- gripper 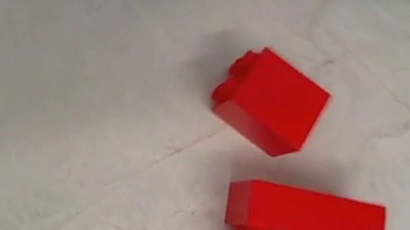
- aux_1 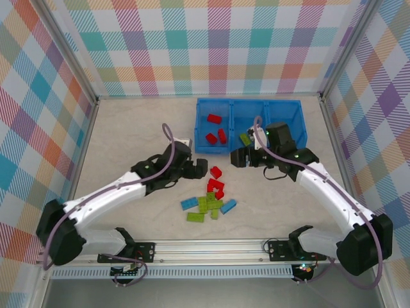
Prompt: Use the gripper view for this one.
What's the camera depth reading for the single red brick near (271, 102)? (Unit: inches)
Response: 10

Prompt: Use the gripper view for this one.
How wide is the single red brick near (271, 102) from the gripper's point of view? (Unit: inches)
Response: 2

